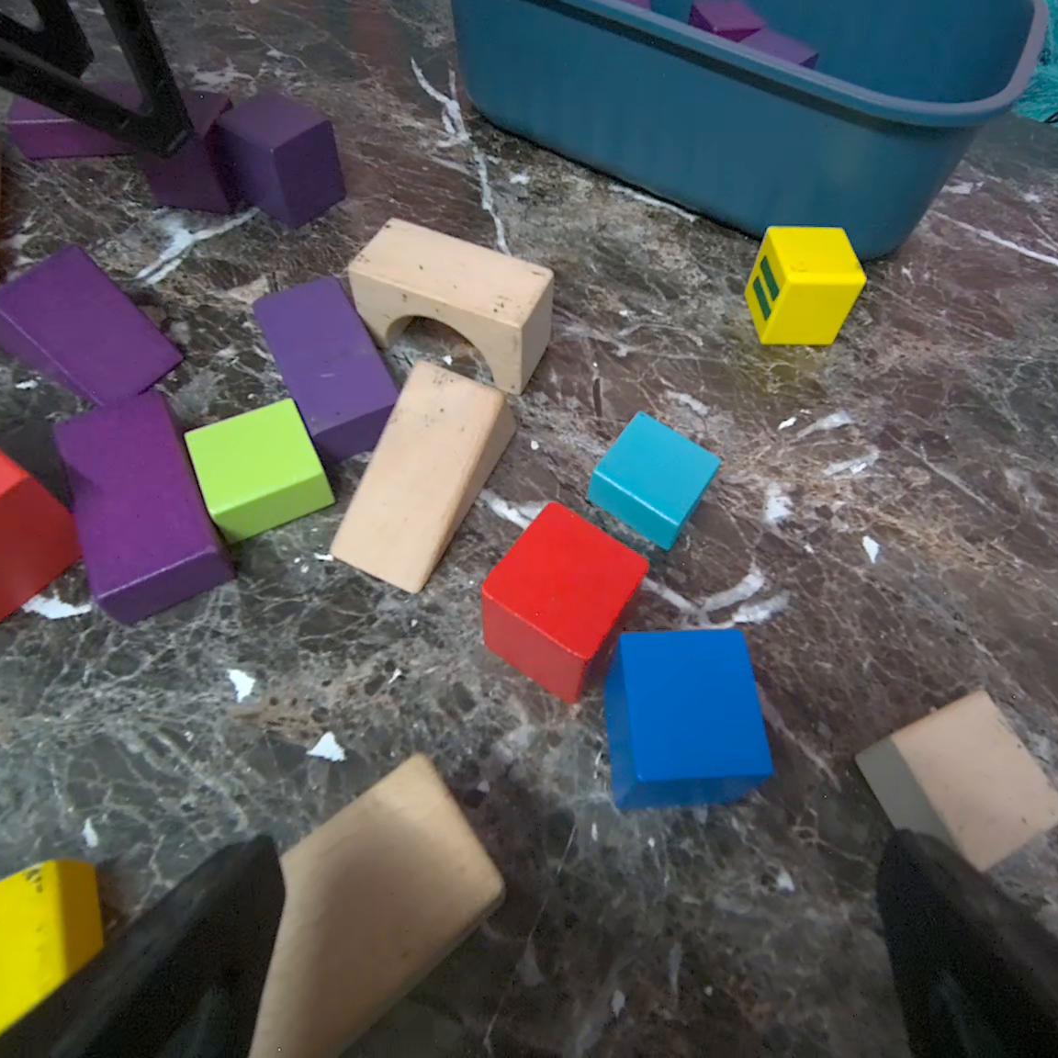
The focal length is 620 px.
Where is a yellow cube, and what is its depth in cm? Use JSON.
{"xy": [807, 279], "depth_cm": 21.3}
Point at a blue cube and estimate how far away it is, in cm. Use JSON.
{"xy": [691, 753], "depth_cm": 12.6}
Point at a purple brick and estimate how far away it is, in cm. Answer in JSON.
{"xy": [151, 546], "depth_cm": 15.6}
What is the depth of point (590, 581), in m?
0.144
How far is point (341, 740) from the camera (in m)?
0.151
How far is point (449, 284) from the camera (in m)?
0.195
